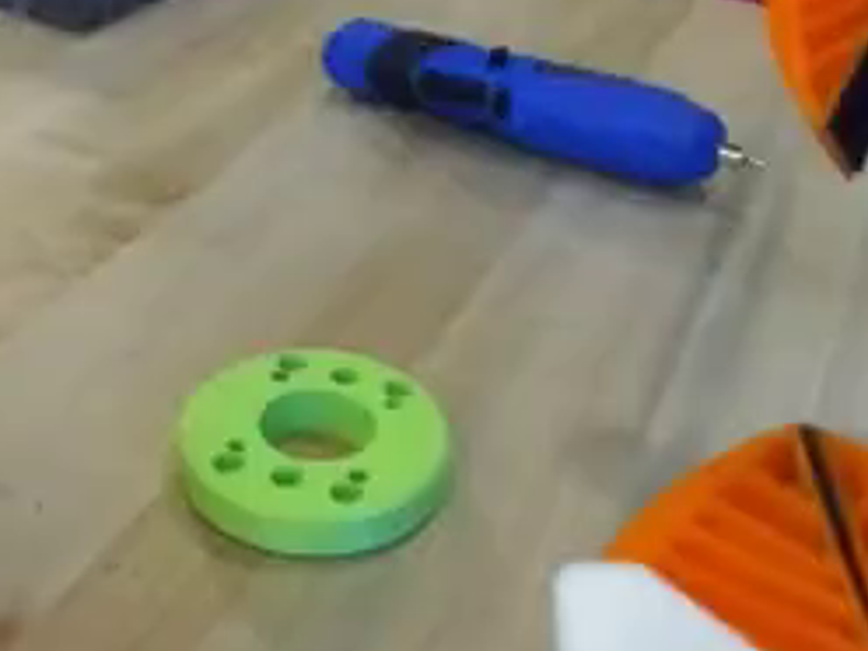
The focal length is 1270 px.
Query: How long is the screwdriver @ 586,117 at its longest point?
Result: about 0.222 m
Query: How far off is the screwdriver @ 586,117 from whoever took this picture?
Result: about 0.600 m
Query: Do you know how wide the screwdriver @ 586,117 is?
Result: about 0.041 m
